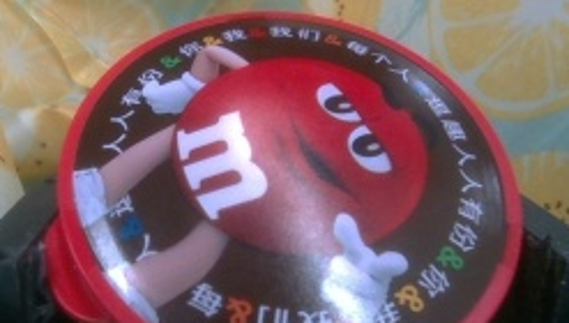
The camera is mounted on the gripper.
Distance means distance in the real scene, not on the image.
Q: Calculate the distance from the spot at pixel [192, 137] to the spot at pixel [519, 93]. A rough figure will do.
A: Approximately 8 cm
Q: In the actual world, the spot at pixel [365, 42] is how far from the spot at pixel [496, 35]? A rough figure will do.
A: Approximately 5 cm
Q: Is the distance from the camera to the spot at pixel [519, 93] greater than the distance to the spot at pixel [365, 42]? Answer yes or no.
A: Yes
Q: Estimate how far from the lens the spot at pixel [339, 185] is. A rough figure will do.
A: Approximately 7 cm
Q: How far into the scene is the spot at pixel [395, 1], counting from the camera? A rough figure will do.
A: Approximately 13 cm
Q: Work out which of the spot at pixel [496, 35] and the spot at pixel [192, 137] is closer to the camera.
A: The spot at pixel [192, 137]
Q: Measure the spot at pixel [395, 1] to the spot at pixel [507, 102], straight line. A rough figure will do.
A: Approximately 4 cm
